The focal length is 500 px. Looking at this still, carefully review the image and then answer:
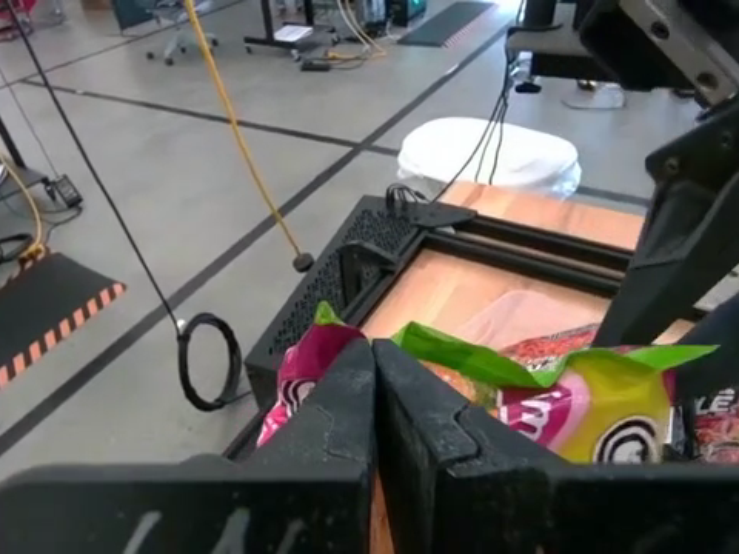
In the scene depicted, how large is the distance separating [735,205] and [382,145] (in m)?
2.683

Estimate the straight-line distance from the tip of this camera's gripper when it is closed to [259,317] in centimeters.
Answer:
170.2

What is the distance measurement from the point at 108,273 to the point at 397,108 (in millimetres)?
1942

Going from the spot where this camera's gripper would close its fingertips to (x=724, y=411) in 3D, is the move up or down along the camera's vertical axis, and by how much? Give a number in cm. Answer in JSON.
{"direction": "down", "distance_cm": 6.4}

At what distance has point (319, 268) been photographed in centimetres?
102.1

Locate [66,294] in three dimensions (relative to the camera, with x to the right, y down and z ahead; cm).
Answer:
(-120.9, 7.1, 188.8)

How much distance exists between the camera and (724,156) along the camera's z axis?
149mm

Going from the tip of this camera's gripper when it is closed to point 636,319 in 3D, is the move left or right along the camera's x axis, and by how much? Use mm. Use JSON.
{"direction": "right", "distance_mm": 72}

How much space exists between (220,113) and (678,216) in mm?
3388

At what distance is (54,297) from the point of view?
73.84 inches

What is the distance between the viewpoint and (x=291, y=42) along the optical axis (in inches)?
154.52

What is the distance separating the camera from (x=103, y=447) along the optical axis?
4.524ft

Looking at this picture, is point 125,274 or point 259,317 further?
point 125,274

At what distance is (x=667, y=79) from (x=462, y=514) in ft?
0.586

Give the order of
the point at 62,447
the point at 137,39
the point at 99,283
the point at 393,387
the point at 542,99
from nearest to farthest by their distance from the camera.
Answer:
1. the point at 393,387
2. the point at 62,447
3. the point at 99,283
4. the point at 542,99
5. the point at 137,39

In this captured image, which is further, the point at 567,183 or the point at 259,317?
the point at 259,317

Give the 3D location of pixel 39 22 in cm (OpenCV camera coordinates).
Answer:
(-359.8, -278.0, 511.8)

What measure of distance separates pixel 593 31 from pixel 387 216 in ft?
3.326

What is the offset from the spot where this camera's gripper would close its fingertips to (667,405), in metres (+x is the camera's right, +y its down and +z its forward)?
(0.073, 0.012, 0.020)

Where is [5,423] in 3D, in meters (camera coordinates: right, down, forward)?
(-1.135, 0.459, 1.447)

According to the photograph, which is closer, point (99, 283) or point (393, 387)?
point (393, 387)

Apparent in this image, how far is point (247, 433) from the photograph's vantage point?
42.6cm

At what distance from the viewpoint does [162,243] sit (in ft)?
7.003

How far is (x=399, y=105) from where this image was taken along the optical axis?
3.110 m

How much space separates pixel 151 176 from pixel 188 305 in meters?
1.138

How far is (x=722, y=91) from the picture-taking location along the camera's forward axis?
5.96 inches

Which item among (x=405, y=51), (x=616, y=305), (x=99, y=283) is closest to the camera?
(x=616, y=305)
